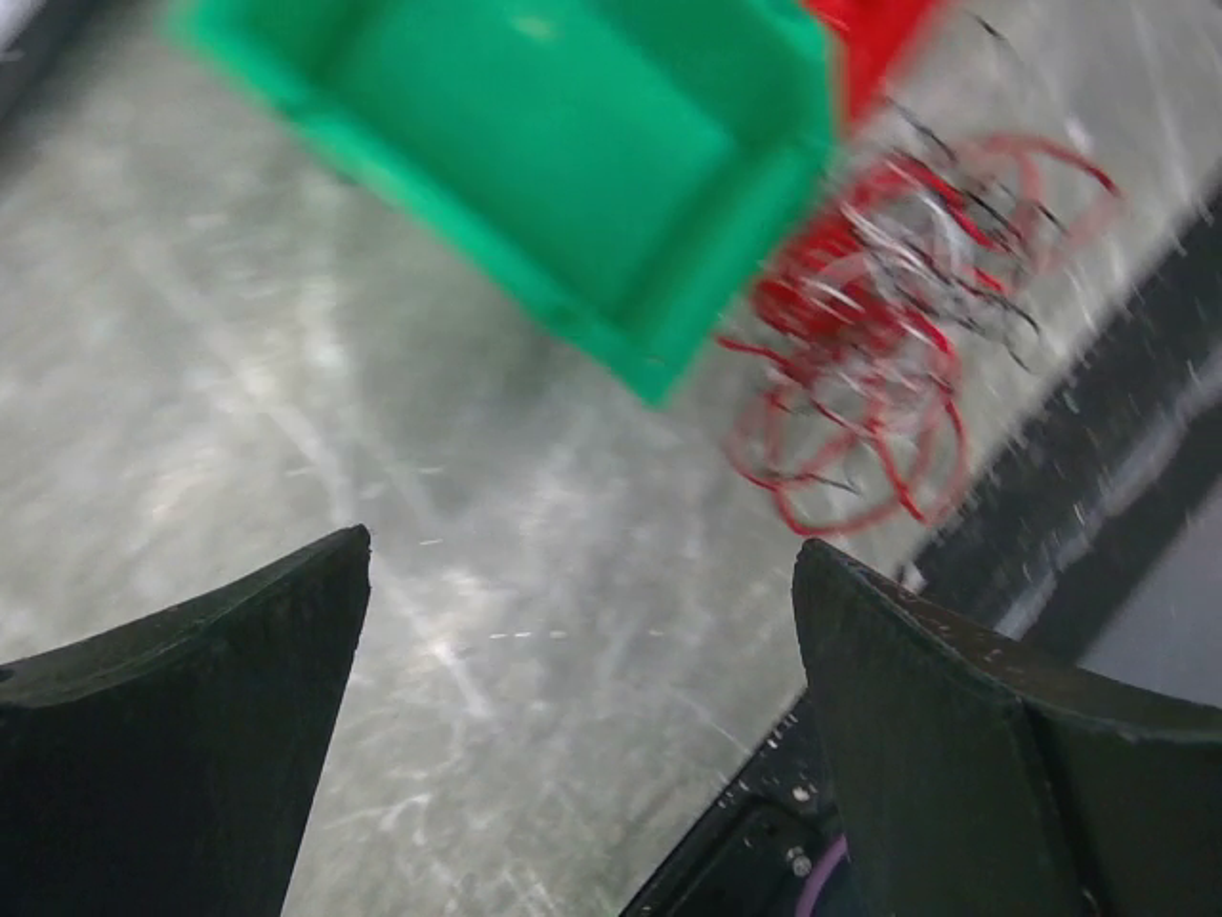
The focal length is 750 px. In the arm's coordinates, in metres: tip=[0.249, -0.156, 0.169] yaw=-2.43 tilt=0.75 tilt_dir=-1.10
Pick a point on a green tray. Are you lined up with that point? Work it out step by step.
Green tray: at (617, 153)
Going straight down, the gripper lands at: (509, 446)
Gap right in the picture ≈ 0.043 m
Gap up in the picture ≈ 0.115 m
Picture right, in the arm's axes = (cos(yaw), sin(yaw)) = (cos(-2.43), sin(-2.43)) = (-0.757, -0.653)
Picture up, in the arm's axes = (-sin(yaw), cos(yaw)) = (0.653, -0.757)
Move = gap right * picture right + gap up * picture up = 0.043 * (-0.757, -0.653) + 0.115 * (0.653, -0.757) = (0.043, -0.115) m
Target = tip + move = (0.249, -0.156) + (0.043, -0.115) = (0.292, -0.271) m
Length of the move = sqrt(0.043^2 + (-0.115)^2) = 0.123 m
Lined up (within 0.02 m)? 0.123 >= 0.02, so no
